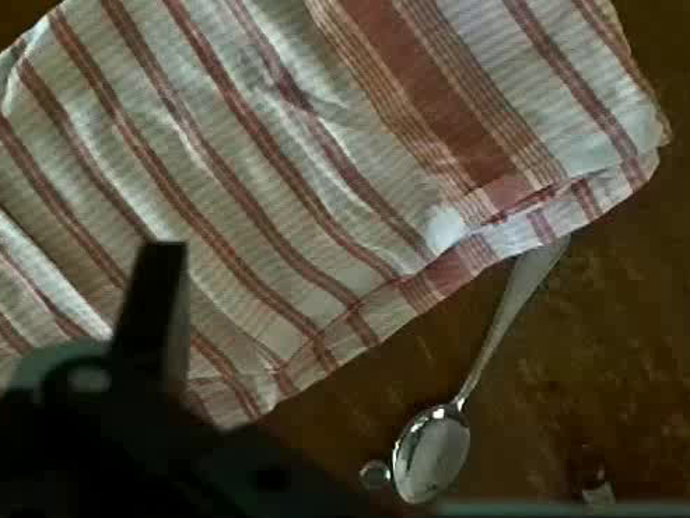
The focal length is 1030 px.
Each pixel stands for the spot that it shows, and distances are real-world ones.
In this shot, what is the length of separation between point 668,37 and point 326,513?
1.728 feet

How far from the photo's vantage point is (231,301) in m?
0.58

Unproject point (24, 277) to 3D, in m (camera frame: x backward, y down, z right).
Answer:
(-0.565, 0.011, -0.179)

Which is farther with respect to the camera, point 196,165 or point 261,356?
point 261,356

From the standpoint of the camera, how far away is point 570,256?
0.62 metres

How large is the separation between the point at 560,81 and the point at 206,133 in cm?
18.9

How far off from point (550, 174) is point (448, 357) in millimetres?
141

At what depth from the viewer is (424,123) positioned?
0.55 m

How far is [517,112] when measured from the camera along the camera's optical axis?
1.816ft

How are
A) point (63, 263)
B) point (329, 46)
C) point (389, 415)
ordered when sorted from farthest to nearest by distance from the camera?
point (389, 415) > point (63, 263) > point (329, 46)

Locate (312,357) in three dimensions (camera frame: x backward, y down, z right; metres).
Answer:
(-0.621, 0.058, -0.020)

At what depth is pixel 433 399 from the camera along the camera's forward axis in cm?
65.0

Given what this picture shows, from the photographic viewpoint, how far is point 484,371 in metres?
0.64

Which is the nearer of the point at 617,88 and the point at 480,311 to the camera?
the point at 617,88

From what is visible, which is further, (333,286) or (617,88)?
(333,286)

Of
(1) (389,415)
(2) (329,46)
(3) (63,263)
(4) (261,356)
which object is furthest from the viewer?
(1) (389,415)

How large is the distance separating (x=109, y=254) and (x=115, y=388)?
1.505 feet

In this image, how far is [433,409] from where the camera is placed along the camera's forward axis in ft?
2.12

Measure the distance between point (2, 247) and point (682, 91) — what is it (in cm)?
38.7

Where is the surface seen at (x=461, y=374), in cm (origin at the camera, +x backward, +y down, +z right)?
(-64.4, 7.0, 7.0)

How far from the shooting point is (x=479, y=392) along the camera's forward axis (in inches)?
25.54

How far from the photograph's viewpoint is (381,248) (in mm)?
581

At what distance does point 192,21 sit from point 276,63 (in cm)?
5.1
